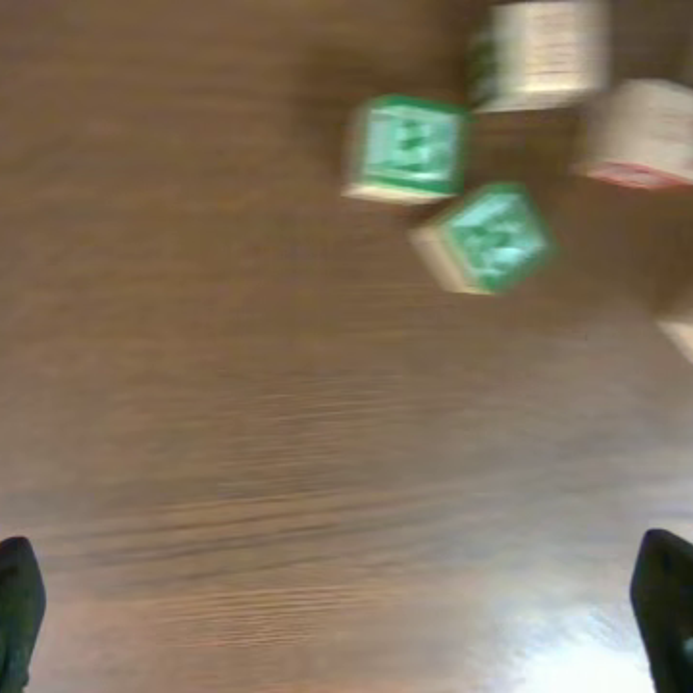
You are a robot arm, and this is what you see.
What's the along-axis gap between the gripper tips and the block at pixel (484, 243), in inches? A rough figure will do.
6 inches
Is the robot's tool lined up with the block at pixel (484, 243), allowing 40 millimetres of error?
nope
